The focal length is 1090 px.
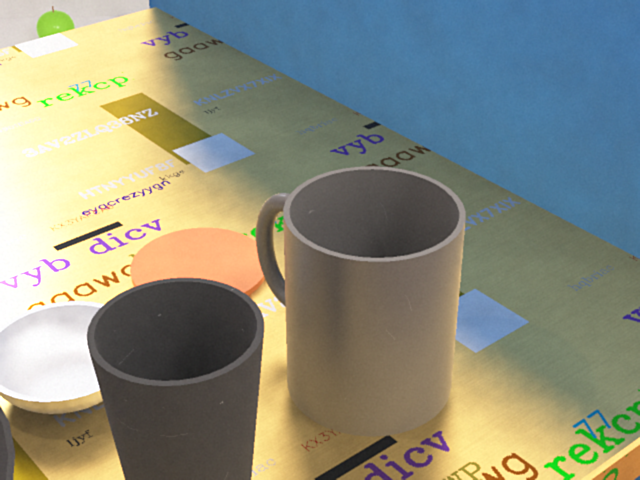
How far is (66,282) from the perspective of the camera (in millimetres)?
664

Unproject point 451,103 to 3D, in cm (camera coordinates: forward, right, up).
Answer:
(77.2, 9.3, 9.7)

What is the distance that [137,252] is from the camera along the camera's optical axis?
2.247 ft

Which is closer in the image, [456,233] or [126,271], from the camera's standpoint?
[456,233]

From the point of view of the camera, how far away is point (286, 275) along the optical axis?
538mm

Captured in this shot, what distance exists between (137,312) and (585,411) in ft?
0.803

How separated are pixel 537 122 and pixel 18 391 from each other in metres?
0.368

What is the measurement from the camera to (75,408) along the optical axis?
1.791 feet

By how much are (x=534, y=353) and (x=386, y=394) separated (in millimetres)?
113

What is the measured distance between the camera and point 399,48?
2.607 ft

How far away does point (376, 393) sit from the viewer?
1.756 ft

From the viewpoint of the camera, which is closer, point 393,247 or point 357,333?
point 357,333

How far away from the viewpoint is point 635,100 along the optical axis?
645 millimetres

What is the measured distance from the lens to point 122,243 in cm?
70.1

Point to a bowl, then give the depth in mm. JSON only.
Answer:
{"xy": [49, 359], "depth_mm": 596}

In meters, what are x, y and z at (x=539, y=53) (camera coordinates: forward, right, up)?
(0.691, 0.140, 0.119)

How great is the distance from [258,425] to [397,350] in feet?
0.289

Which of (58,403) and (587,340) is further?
(587,340)
